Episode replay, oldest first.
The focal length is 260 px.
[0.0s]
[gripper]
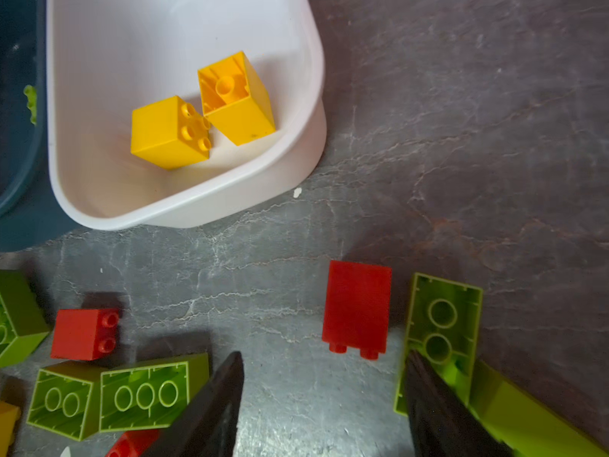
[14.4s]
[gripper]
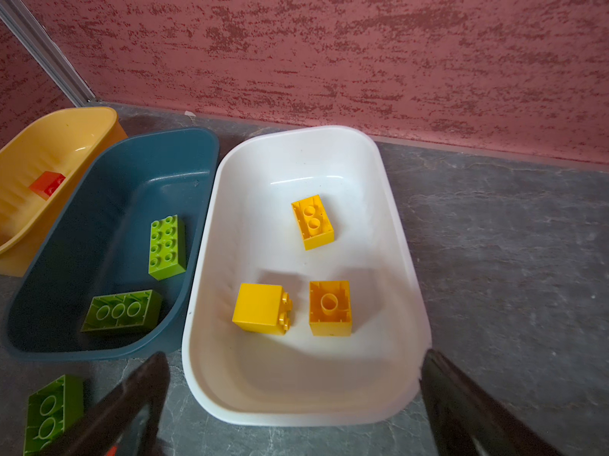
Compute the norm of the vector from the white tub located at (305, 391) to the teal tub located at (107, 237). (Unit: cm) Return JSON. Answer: {"estimate_cm": 28.1}
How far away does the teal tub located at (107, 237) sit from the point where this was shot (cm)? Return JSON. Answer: {"estimate_cm": 30.0}
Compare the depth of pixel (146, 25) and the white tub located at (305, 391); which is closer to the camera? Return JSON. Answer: {"estimate": "white tub located at (305, 391)"}
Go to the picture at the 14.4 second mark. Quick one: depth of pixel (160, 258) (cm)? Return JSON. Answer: {"estimate_cm": 26.6}
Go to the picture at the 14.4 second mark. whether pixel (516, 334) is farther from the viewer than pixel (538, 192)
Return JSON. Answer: {"estimate": false}
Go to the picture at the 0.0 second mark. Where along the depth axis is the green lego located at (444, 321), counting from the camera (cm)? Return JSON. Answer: {"estimate_cm": 12.6}
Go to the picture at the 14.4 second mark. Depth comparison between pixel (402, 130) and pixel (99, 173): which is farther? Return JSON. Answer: {"estimate": "pixel (402, 130)"}
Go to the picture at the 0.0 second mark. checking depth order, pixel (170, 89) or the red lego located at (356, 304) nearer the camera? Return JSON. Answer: {"estimate": "red lego located at (356, 304)"}
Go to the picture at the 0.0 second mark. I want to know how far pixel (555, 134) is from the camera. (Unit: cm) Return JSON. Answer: {"estimate_cm": 14.0}
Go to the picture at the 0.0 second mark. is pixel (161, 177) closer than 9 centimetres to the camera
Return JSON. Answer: {"estimate": false}
